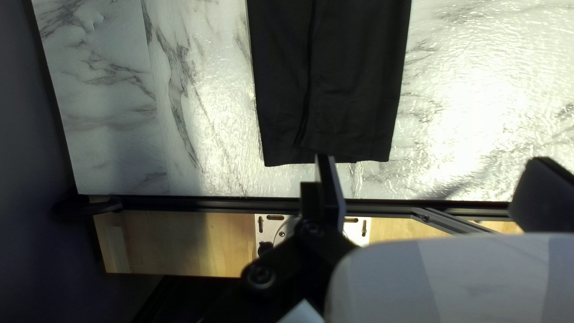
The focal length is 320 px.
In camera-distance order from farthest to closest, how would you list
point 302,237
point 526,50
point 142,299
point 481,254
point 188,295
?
point 188,295
point 142,299
point 526,50
point 302,237
point 481,254

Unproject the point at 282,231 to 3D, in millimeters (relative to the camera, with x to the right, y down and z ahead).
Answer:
(-10, 100, 542)

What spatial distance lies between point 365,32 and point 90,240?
0.581m

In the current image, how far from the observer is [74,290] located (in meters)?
0.580

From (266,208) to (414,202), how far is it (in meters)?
0.228

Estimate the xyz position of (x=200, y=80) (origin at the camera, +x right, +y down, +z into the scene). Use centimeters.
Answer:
(-12.5, -12.8, 47.0)

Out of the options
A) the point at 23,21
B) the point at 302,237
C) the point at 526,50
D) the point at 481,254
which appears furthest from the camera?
the point at 23,21

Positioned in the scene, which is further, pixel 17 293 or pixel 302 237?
pixel 17 293

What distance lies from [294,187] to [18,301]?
436 mm

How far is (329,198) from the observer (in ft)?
0.383

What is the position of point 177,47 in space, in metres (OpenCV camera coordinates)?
(-0.154, -0.172, 0.456)

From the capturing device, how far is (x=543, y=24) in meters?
0.410

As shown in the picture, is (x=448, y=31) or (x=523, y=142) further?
(x=523, y=142)

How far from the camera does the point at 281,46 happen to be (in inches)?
17.31

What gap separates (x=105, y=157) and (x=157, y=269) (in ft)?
0.722

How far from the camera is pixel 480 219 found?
0.492 m

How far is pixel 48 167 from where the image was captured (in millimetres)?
518

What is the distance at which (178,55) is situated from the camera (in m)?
0.460

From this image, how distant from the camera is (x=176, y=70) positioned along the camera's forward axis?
1.533 ft

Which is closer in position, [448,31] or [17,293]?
[448,31]

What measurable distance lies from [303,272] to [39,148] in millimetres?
556

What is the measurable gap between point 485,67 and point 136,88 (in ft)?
1.589

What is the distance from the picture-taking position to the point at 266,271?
0.321 feet
